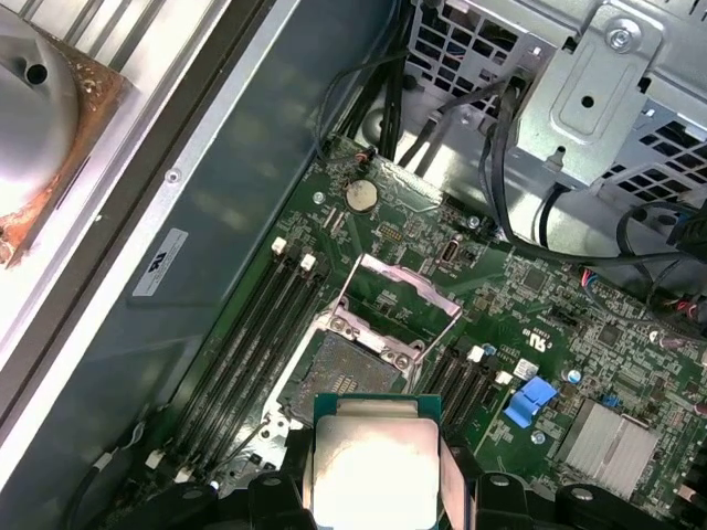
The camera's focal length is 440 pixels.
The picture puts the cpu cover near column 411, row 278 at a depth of 27.5 centimetres.
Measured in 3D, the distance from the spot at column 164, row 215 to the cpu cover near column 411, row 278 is 17.2 centimetres.
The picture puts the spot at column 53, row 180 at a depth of 29.9 centimetres.
